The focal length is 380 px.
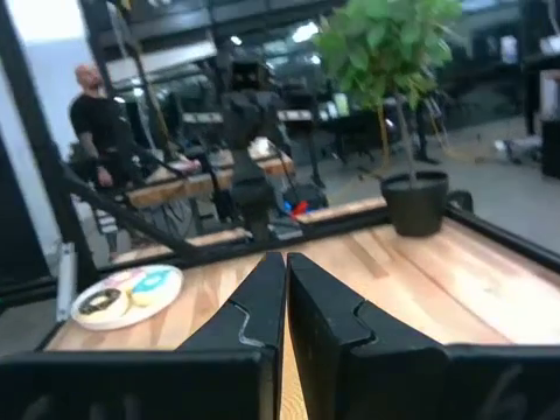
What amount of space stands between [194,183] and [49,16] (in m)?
2.60

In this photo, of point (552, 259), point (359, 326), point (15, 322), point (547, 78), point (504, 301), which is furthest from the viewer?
point (547, 78)

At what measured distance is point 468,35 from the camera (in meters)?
4.83

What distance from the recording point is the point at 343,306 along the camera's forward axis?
0.244ft

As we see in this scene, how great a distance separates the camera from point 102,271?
77.2 cm

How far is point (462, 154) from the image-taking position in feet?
16.11

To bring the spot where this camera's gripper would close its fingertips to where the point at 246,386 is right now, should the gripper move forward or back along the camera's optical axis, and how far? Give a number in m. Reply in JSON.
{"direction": "back", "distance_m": 0.075}

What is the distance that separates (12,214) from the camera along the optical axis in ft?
9.52

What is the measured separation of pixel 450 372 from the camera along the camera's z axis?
1.47 inches

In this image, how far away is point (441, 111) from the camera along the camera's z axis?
206.80 inches

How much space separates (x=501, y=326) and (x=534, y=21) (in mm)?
4829

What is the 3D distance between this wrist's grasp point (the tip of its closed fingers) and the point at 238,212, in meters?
0.67

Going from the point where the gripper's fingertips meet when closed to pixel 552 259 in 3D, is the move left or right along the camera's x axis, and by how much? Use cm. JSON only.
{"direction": "right", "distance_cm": 35.2}

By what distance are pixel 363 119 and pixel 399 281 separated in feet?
15.20

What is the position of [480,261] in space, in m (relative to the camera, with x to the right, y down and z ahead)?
(0.294, 0.076, 0.575)

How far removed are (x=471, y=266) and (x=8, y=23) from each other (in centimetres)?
83.1

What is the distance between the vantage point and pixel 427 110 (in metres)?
5.32

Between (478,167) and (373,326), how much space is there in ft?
15.58

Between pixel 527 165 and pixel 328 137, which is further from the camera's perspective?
pixel 328 137

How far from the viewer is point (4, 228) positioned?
9.309 ft

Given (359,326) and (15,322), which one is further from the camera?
(15,322)

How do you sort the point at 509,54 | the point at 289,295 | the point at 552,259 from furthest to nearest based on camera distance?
the point at 509,54
the point at 552,259
the point at 289,295

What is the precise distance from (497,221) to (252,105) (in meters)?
2.87

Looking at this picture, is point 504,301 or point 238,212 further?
point 238,212

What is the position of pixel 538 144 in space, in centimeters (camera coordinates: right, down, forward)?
(266.5, -68.3, 405.6)

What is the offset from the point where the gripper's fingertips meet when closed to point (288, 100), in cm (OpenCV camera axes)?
(0.8, -17.1, 42.5)

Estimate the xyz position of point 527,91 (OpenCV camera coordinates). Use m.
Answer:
(2.712, -1.300, 4.289)
